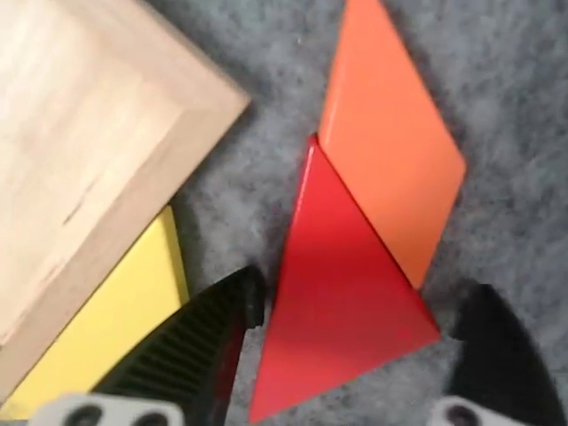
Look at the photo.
Input: what depth is the spot at (351, 288) at
[1] 0.052 m
[2] 0.106 m
[3] 0.025 m
Output: [2]
Input: If you measured straight from the red triangle at pixel (342, 303) to the orange parallelogram at pixel (390, 151) with a ruler, what would you get?
[1] 0.027 m
[2] 0.069 m
[3] 0.043 m
[4] 0.017 m
Output: [3]
Input: Along the viewing direction, how far away is the red triangle at pixel (342, 303)?
[1] 0.053 m
[2] 0.108 m
[3] 0.026 m
Output: [2]
Input: what depth is the orange parallelogram at pixel (390, 151) at
[1] 0.048 m
[2] 0.089 m
Output: [2]
Input: Could you tell me how far apart the spot at (65, 157) and the spot at (455, 240) really are?
[1] 0.158 m
[2] 0.099 m
Output: [2]
Input: dist the spot at (112, 375) to the spot at (359, 237)?
[1] 0.061 m
[2] 0.096 m
[3] 0.237 m
[4] 0.151 m
Output: [1]
Input: What's the distance from my viewpoint to the spot at (65, 157)?
[1] 0.012 m
[2] 0.047 m
[3] 0.095 m
[4] 0.024 m
Output: [3]
